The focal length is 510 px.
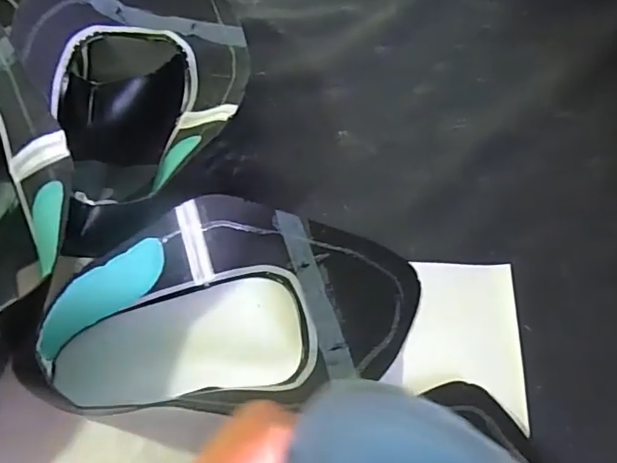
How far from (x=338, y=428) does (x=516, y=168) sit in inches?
12.44

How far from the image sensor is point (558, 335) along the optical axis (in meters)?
0.352

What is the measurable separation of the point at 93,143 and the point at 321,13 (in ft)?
0.830

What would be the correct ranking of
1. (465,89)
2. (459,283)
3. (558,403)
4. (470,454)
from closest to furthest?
(470,454) < (558,403) < (459,283) < (465,89)

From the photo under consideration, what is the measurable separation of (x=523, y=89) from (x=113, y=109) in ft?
1.122

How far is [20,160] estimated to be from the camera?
34.4 centimetres

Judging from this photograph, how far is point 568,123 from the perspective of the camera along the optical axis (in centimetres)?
43.2

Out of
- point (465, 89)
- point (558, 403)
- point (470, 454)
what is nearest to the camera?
point (470, 454)

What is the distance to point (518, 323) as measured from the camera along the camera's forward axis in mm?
354

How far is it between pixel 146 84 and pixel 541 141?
1.066 ft

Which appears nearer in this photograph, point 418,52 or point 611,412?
point 611,412

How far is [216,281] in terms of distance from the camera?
14.77 inches

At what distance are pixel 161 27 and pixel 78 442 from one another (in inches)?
12.31

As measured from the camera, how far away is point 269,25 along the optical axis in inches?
19.57

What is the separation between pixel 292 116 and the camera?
452mm

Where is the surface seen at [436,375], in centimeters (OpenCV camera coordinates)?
(8.5, 9.5, 34.3)

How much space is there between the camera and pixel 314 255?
37.8 centimetres

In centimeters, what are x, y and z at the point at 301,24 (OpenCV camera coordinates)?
(-0.7, -20.2, 49.8)

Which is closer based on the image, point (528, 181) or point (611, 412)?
point (611, 412)

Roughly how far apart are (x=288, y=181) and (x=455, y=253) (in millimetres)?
143

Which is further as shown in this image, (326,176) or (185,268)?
(326,176)

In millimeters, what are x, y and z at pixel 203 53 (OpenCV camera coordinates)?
(-84, -142, 407)

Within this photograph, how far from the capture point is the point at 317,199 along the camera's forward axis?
0.409 m
